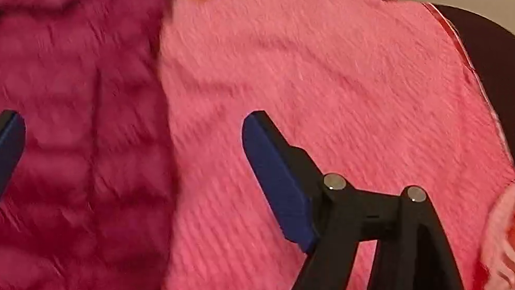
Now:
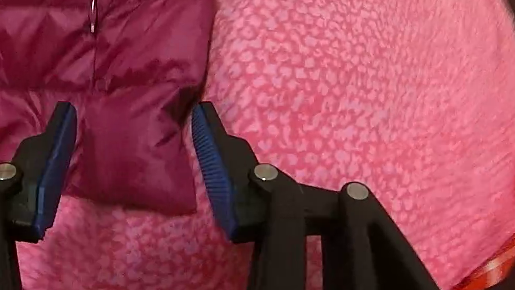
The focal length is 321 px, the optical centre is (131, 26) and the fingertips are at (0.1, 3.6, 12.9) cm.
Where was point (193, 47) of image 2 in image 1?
[155, 247]
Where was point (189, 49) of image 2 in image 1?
[152, 249]
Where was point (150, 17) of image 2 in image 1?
[129, 223]
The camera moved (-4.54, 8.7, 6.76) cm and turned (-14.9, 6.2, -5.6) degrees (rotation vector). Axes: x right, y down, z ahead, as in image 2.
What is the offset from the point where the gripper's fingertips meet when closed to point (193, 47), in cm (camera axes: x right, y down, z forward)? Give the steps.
In image 1: (155, 247)
Lens distortion: too large to triangulate
Estimated depth ≈ 13.8 cm
Right of the camera = (x − centre x) × depth / focal length = (193 − 131) × 13.8 / 321 = 2.7 cm
Down from the camera = (y − centre y) × depth / focal length = (47 − 26) × 13.8 / 321 = 0.9 cm
Offset = (right, down, depth) − fingertips = (2.7, 0.9, 13.8) − (0.1, 3.6, 12.9) = (2.6, -2.7, 0.9) cm
Between the fingers? no
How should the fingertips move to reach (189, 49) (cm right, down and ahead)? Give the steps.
In image 1: (152, 249)
Lens distortion: too large to triangulate
Estimated depth ≈ 13.8 cm
Right of the camera = (x − centre x) × depth / focal length = (189 − 131) × 13.8 / 321 = 2.5 cm
Down from the camera = (y − centre y) × depth / focal length = (49 − 26) × 13.8 / 321 = 1.0 cm
Offset = (right, down, depth) − fingertips = (2.5, 1.0, 13.8) − (0.1, 3.6, 12.9) = (2.4, -2.6, 0.9) cm
Between the fingers? no
